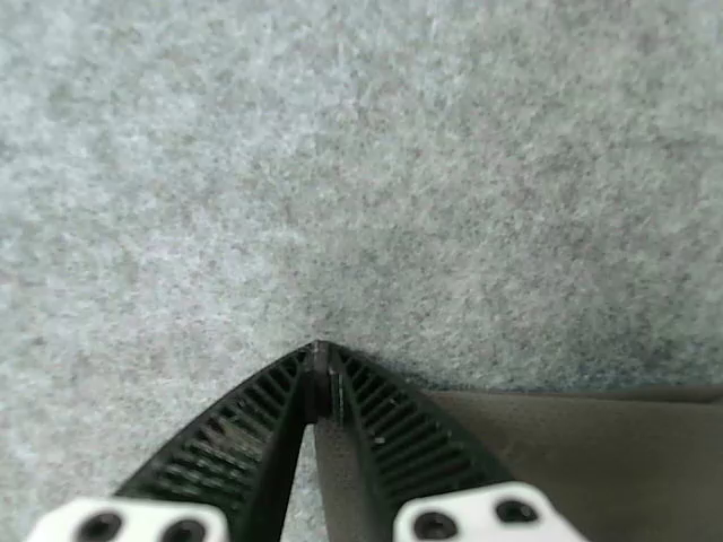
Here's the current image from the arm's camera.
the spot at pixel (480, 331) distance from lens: 11 centimetres
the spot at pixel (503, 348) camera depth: 12 centimetres
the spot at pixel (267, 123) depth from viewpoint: 10 centimetres
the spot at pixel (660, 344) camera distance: 11 centimetres
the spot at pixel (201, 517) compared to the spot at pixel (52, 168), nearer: the spot at pixel (201, 517)
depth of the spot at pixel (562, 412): 11 centimetres
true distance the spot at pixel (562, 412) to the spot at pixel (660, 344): 3 centimetres
